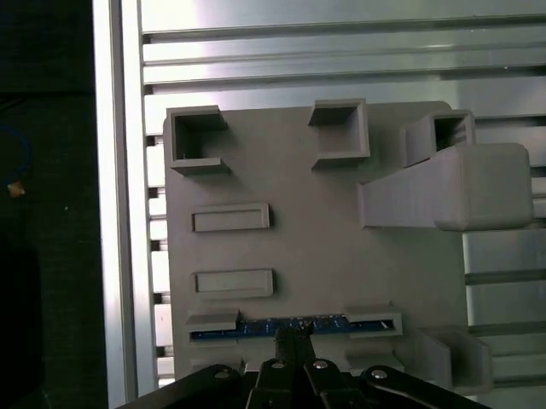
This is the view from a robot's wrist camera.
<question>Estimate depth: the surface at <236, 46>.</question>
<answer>around 0.259 meters</answer>
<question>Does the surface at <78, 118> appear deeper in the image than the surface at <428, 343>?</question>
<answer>yes</answer>
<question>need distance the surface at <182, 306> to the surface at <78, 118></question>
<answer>around 1.082 meters</answer>
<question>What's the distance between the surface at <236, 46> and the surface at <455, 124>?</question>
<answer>around 0.169 meters</answer>
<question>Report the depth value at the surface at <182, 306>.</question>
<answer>around 0.246 meters</answer>
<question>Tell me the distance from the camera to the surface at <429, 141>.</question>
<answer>around 0.214 meters</answer>
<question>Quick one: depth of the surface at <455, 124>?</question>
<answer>around 0.223 meters</answer>
